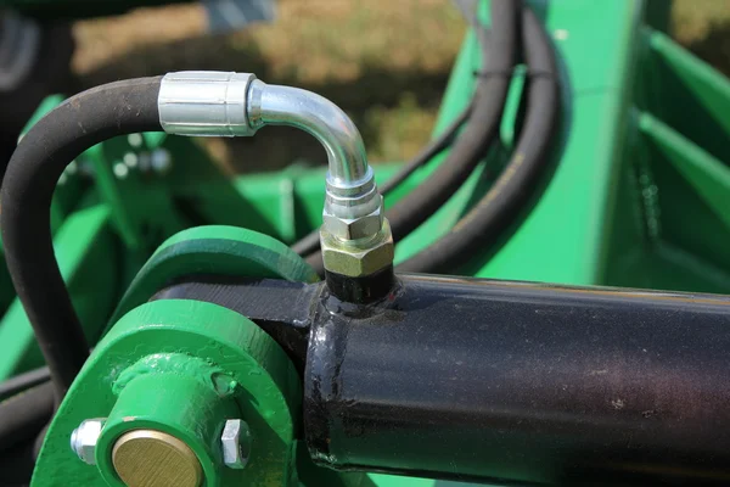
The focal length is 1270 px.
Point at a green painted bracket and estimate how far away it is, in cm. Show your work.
Pixel: (214, 262)
Endpoints: (132, 281), (297, 255)
Span in the image = sqrt((297 - 132)^2 + (281 - 255)^2) = 167 px
Actual span ≈ 7.2 cm
Distance from the camera = focal length * actual span / span in the image = 1270 * 7.2 / 167 = 54.8 cm
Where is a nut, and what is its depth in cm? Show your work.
Pixel: (358, 253)
Endpoints: (323, 257), (393, 251)
Span in the image = sqrt((393 - 323)^2 + (257 - 251)^2) = 70 px
Actual span ≈ 2.8 cm
Distance from the camera = focal length * actual span / span in the image = 1270 * 2.8 / 70 = 50.8 cm
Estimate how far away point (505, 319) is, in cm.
50.2
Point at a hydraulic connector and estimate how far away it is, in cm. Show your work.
Pixel: (346, 164)
Endpoints: (205, 72), (392, 284)
Span in the image = sqrt((392 - 205)^2 + (284 - 72)^2) = 283 px
Actual span ≈ 10.8 cm
Distance from the camera = focal length * actual span / span in the image = 1270 * 10.8 / 283 = 48.5 cm
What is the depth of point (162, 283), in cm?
55.6
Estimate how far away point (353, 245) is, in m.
0.494
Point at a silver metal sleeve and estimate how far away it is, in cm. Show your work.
Pixel: (205, 104)
Endpoints: (157, 101), (245, 105)
Span in the image = sqrt((245 - 157)^2 + (105 - 101)^2) = 88 px
Actual span ≈ 3.3 cm
Distance from the camera = focal length * actual span / span in the image = 1270 * 3.3 / 88 = 47.6 cm
